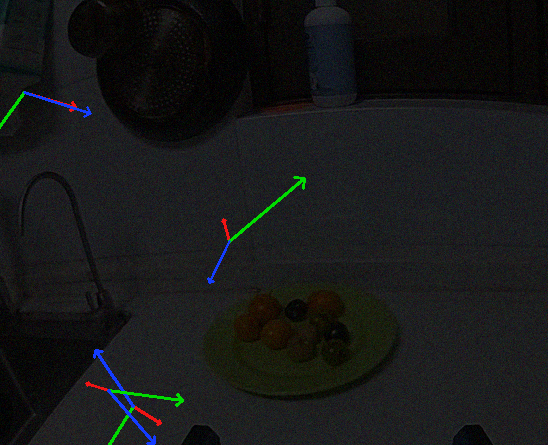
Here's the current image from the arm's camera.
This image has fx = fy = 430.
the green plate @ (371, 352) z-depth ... 416 millimetres.
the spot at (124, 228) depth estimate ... 657 millimetres.
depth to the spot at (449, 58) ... 516 millimetres.
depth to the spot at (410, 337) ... 453 millimetres.
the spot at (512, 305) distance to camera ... 479 millimetres.
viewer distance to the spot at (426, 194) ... 522 millimetres.
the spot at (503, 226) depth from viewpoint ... 505 millimetres.
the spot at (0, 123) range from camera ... 589 millimetres.
